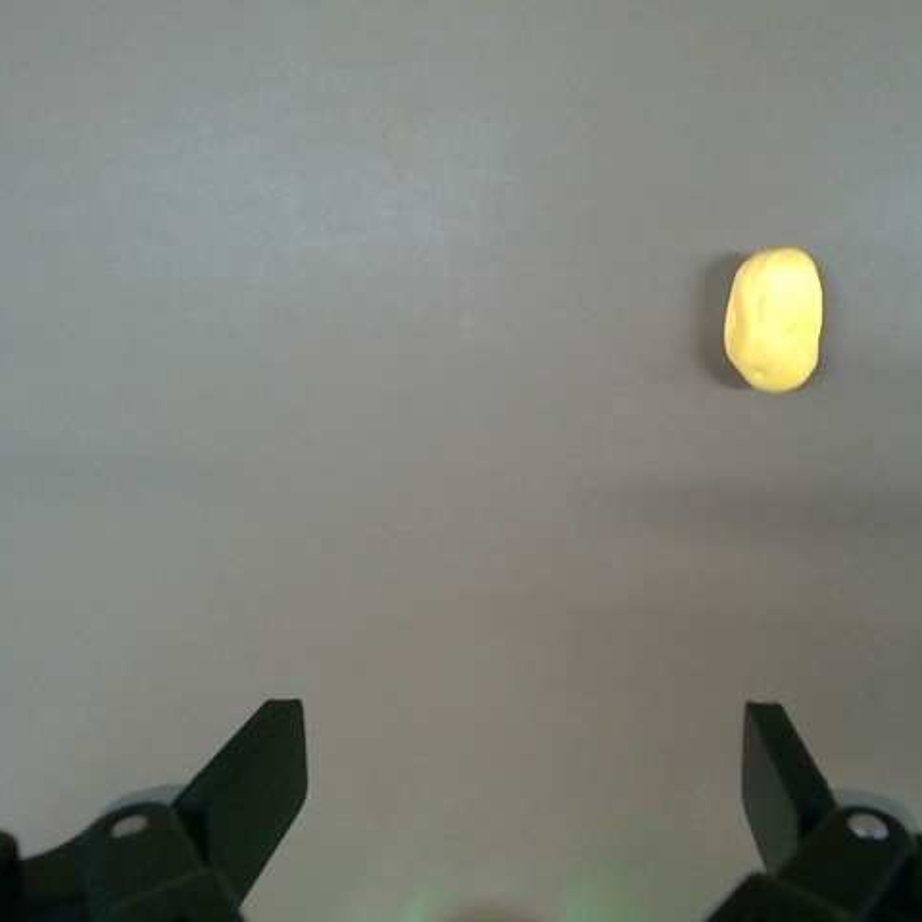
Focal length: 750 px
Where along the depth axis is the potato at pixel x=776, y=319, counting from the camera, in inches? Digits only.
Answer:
17
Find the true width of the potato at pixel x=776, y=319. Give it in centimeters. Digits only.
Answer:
6
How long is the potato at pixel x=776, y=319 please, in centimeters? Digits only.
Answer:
9
